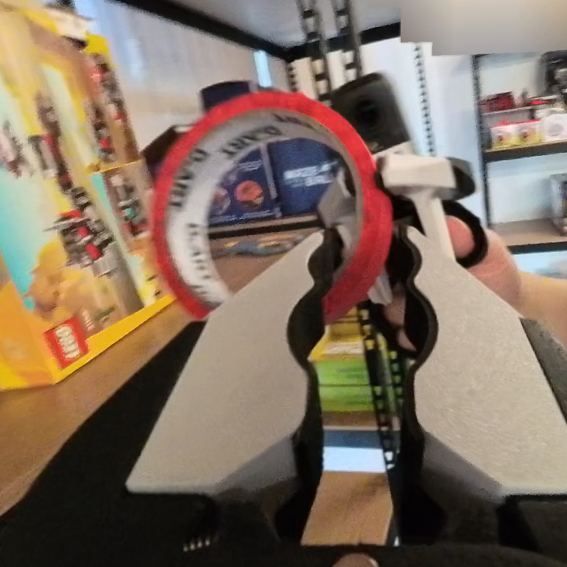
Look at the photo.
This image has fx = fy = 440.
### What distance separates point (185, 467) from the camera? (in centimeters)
Along the camera's viewing axis, point (185, 467) is 7.1 cm out.

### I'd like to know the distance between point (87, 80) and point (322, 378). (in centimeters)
The 3D distance between point (87, 80) and point (322, 378) comes to 88.4 cm.

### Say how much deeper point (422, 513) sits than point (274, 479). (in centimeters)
With point (274, 479) set to zero depth, point (422, 513) sits at 7.8 cm.

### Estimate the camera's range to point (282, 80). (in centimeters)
Point (282, 80) sits 199.2 cm from the camera.

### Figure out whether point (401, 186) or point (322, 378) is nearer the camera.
Between point (322, 378) and point (401, 186), the one closer to the camera is point (401, 186).

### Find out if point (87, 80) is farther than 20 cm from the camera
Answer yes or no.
Yes.

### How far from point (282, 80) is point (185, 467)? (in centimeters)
The estimated distance from point (282, 80) to point (185, 467) is 213.6 cm.

